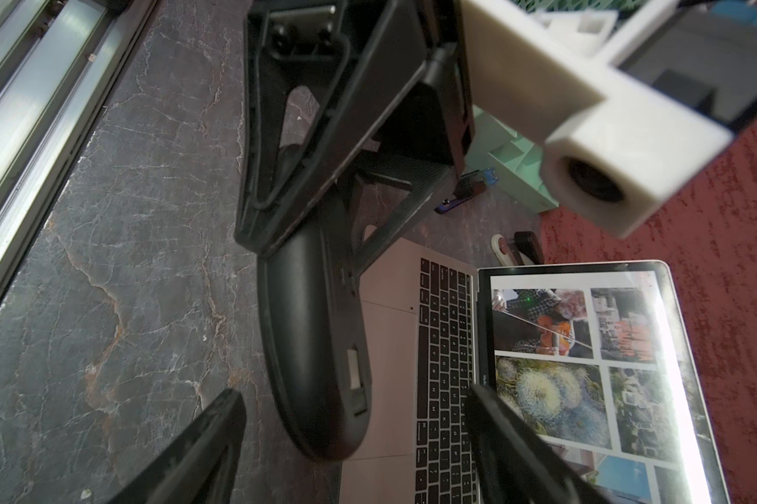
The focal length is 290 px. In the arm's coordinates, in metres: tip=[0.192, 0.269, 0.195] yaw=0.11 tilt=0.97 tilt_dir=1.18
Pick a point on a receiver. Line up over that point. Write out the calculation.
Receiver: pixel (354, 370)
Where the gripper would land: (354, 404)
Gap right in the picture ≈ -0.001 m
Gap up in the picture ≈ 0.009 m
Picture right, in the arm's axes = (cos(yaw), sin(yaw)) = (cos(0.11), sin(0.11)) = (0.994, 0.110)
Picture up, in the arm's axes = (-sin(yaw), cos(yaw)) = (-0.110, 0.994)
Move = gap right * picture right + gap up * picture up = -0.001 * (0.994, 0.110) + 0.009 * (-0.110, 0.994) = (-0.002, 0.009) m
Target = tip + move = (0.192, 0.269) + (-0.002, 0.009) = (0.190, 0.278) m
Distance to move = sqrt((-0.002)^2 + 0.009^2) = 0.009 m
Already lined up (within 0.02 m)? 0.009 < 0.02, so yes
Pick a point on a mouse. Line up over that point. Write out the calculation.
Mouse: pixel (315, 345)
Where the gripper would land: (354, 404)
Gap right in the picture ≈ -0.019 m
Gap up in the picture ≈ 0.016 m
Picture right, in the arm's axes = (cos(yaw), sin(yaw)) = (cos(0.11), sin(0.11)) = (0.994, 0.110)
Picture up, in the arm's axes = (-sin(yaw), cos(yaw)) = (-0.110, 0.994)
Move = gap right * picture right + gap up * picture up = -0.019 * (0.994, 0.110) + 0.016 * (-0.110, 0.994) = (-0.021, 0.014) m
Target = tip + move = (0.192, 0.269) + (-0.021, 0.014) = (0.171, 0.283) m
Distance to move = sqrt((-0.021)^2 + 0.014^2) = 0.025 m
Already lined up (within 0.02 m)? 0.025 >= 0.02, so no
